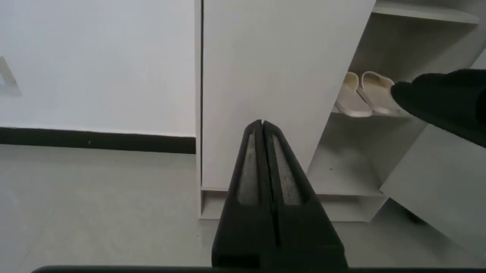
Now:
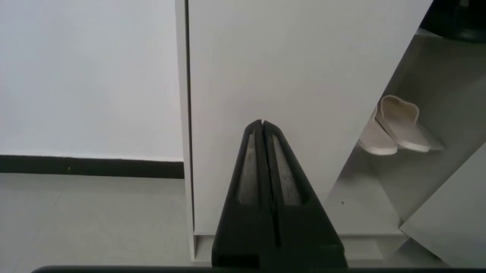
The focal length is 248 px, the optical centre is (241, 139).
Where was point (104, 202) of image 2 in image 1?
[121, 170]
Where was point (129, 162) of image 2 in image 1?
[143, 137]
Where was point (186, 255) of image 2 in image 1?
[193, 213]
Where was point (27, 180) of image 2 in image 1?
[53, 151]
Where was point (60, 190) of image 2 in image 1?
[82, 160]
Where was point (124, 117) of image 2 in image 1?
[141, 95]
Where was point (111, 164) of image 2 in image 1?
[127, 138]
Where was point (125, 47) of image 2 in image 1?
[145, 31]
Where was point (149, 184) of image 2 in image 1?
[160, 157]
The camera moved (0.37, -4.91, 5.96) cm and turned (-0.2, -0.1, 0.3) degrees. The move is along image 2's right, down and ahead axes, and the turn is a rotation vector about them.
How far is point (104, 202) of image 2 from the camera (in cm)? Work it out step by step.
Match in image 1: (121, 170)
Lens distortion: small
Corrected for the turn = (121, 170) rotated by (0.2, 0.1, -0.3) degrees = (122, 170)
Disparity in y = 170 - 202 = -32 px
Pixels from centre = 170 - 139 = 31 px
Depth = (focal length * move down - pixels from centre * move ahead) / disparity = (248 * (-4.91) - 31 * 5.96) / (-32) = (-1217.68 - 184.76) / (-32) = -1402.44 / (-32) = 43.8 cm
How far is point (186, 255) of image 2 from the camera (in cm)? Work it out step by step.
Match in image 1: (193, 213)
Lens distortion: small
Corrected for the turn = (193, 213) rotated by (0.2, 0.1, -0.3) degrees = (194, 212)
Disparity in y = 212 - 255 = -43 px
Pixels from centre = 212 - 139 = 73 px
Depth = (focal length * move down - pixels from centre * move ahead) / disparity = (248 * (-4.91) - 73 * 5.96) / (-43) = (-1217.68 - 435.08) / (-43) = -1652.76 / (-43) = 38.4 cm
